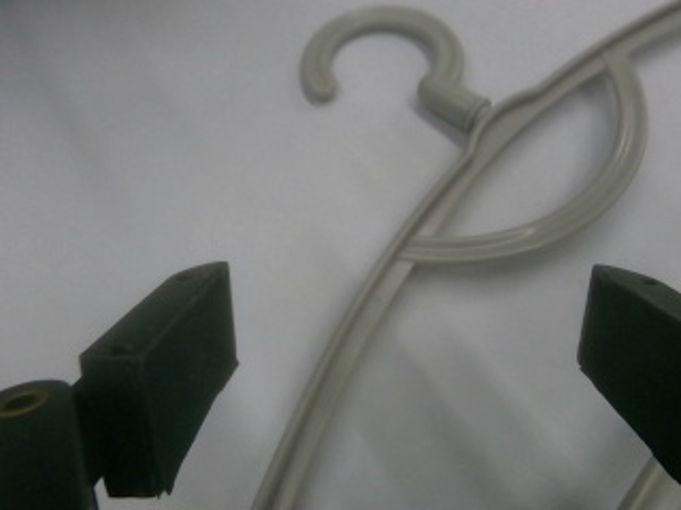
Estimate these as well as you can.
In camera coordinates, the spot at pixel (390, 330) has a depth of 14.3 cm.
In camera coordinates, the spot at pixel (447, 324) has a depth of 14.3 cm.
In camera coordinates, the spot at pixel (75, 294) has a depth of 15.6 cm.
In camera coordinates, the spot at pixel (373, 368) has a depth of 13.9 cm.
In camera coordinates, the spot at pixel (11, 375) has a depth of 14.6 cm.
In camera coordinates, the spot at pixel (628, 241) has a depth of 15.0 cm.
